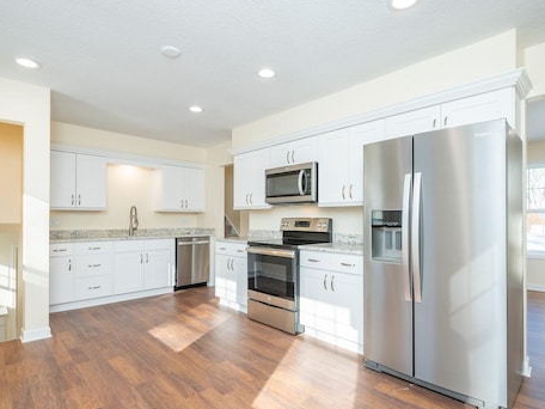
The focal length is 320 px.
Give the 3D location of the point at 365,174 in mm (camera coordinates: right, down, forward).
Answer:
(762, -242, 2672)

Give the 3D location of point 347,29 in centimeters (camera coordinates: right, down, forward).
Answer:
(55, -127, 244)

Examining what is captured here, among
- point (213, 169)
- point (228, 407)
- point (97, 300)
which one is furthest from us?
point (213, 169)

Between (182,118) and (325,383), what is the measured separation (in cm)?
370

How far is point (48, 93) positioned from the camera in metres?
3.45

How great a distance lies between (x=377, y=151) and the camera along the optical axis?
2.59 meters

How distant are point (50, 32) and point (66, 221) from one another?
10.3 feet

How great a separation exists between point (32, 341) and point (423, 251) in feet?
12.3

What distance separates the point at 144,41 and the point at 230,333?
111 inches

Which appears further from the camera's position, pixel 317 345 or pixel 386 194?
pixel 317 345

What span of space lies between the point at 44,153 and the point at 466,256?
13.0 feet

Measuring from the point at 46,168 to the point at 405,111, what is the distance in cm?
362

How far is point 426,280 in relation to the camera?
2.23 m

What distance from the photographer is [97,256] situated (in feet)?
14.7

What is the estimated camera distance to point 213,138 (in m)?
5.54

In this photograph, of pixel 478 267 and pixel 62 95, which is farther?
pixel 62 95

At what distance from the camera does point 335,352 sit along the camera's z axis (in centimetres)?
291

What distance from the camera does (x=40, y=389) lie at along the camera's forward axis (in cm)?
225

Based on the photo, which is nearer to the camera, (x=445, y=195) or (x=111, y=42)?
(x=445, y=195)

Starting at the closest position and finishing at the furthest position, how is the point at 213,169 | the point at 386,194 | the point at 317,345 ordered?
1. the point at 386,194
2. the point at 317,345
3. the point at 213,169

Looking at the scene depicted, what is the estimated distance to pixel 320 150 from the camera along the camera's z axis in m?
3.69

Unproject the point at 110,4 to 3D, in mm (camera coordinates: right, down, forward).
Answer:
(-1048, -1287, 2159)

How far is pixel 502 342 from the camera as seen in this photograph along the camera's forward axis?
192 cm
